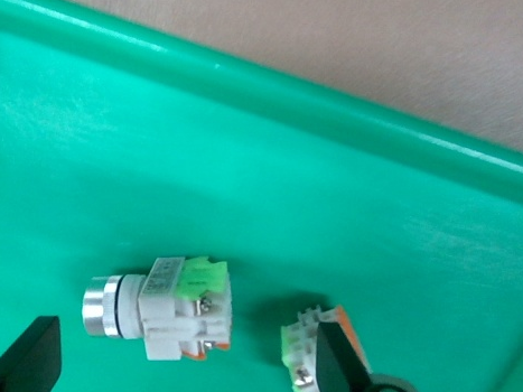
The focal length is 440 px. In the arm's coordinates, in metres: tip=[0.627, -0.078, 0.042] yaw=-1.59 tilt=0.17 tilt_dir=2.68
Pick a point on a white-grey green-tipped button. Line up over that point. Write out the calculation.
White-grey green-tipped button: pixel (162, 309)
Spot straight below the gripper: (191, 333)
Error right in the image ~ -0.011 m
Error up in the image ~ 0.011 m
Image right, in the arm's axes = (cos(yaw), sin(yaw)) = (cos(-1.59), sin(-1.59)) = (-0.019, -1.000)
Image up, in the arm's axes = (-sin(yaw), cos(yaw)) = (1.000, -0.019)
Move = error right * image right + error up * image up = -0.011 * (-0.019, -1.000) + 0.011 * (1.000, -0.019) = (0.011, 0.011) m
Target = tip + move = (0.627, -0.078) + (0.011, 0.011) = (0.638, -0.067) m
Length of the move = sqrt(0.011**2 + 0.011**2) = 0.016 m
Already lined up (within 0.02 m)? 0.016 < 0.02, so yes
